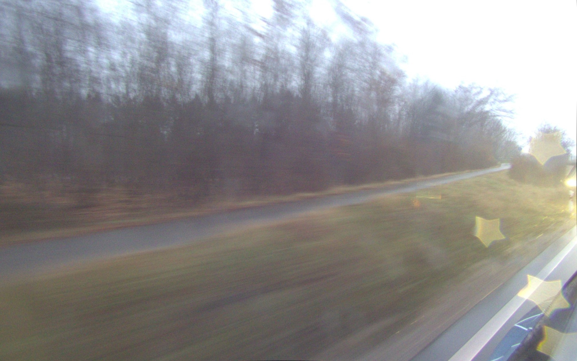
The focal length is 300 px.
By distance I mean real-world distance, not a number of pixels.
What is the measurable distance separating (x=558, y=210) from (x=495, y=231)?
27.5ft

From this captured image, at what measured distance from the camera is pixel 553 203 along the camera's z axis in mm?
16610

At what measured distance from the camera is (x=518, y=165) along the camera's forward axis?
24388 millimetres

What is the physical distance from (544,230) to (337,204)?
6828mm

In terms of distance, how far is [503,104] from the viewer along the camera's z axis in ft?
108

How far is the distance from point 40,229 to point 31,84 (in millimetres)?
4569

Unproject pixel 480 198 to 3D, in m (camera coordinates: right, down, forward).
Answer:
(8.00, 0.84, 12.22)

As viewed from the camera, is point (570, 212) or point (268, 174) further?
point (570, 212)

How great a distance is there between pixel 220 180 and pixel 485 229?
7864 mm

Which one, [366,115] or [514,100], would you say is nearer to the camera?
[366,115]

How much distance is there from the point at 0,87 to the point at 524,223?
1620 cm

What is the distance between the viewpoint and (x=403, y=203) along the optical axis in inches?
338

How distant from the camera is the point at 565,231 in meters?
8.90

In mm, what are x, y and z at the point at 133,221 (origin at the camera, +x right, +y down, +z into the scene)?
(-2894, 814, 5719)

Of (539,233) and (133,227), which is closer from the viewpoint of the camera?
(133,227)

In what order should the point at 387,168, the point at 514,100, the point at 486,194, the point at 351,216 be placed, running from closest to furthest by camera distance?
1. the point at 351,216
2. the point at 486,194
3. the point at 387,168
4. the point at 514,100

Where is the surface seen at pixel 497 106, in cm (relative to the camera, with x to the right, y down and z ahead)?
(2398, -763, 3358)

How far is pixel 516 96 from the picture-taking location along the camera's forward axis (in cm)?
3210

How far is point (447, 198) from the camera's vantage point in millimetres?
10992

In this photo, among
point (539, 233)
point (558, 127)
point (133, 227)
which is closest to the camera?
point (133, 227)

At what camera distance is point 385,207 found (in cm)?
760

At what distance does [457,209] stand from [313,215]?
23.5 ft

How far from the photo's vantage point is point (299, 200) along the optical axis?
30.9ft
